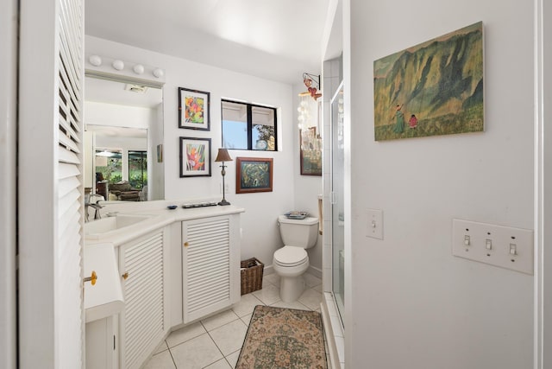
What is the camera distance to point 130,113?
84.4 inches

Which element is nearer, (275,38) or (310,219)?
(275,38)

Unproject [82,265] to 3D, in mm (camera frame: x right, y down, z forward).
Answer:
(-599, 251, 740)

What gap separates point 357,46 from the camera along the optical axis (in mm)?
1112

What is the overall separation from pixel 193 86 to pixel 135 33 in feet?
2.06

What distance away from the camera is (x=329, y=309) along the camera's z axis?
6.56 ft

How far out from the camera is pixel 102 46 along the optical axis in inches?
78.9

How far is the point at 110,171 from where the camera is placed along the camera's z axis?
204cm

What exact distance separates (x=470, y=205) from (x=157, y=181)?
7.53 feet

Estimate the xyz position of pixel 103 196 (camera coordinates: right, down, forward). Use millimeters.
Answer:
(-1449, 102, 2014)

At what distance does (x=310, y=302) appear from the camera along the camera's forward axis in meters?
2.38

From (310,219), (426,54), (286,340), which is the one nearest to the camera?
(426,54)

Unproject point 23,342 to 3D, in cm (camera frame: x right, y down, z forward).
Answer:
(-32, 20, 30)

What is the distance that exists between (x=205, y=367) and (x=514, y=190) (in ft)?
6.34

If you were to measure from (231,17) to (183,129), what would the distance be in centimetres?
110

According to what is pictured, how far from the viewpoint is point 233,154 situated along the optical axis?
276 cm

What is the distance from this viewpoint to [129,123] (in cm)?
214

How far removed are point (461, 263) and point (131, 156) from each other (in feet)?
7.84

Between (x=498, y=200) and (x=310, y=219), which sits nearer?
(x=498, y=200)

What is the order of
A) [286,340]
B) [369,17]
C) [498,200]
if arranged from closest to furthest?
[498,200] < [369,17] < [286,340]

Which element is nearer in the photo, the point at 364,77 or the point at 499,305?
the point at 499,305

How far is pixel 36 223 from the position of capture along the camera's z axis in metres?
0.31

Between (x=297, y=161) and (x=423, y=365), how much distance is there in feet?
8.05
